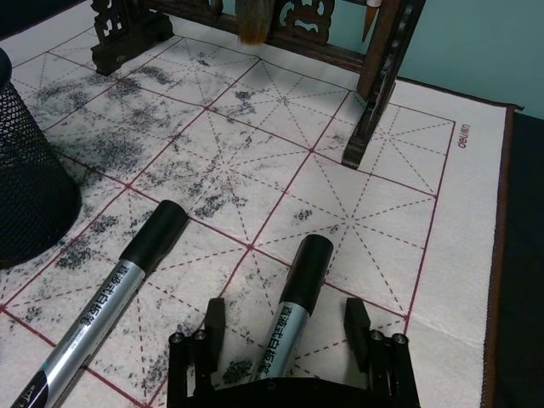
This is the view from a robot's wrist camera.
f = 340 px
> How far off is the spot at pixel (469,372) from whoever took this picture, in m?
Close to 0.168 m.
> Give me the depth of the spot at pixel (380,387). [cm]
11.9 cm from the camera.
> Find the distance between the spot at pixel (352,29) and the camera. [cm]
Maybe 28.7 cm.
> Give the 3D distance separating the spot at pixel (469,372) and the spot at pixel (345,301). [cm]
Approximately 6.9 cm.
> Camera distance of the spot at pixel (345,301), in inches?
It's about 7.5 in away.
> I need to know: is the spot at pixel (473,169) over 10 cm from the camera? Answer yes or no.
yes
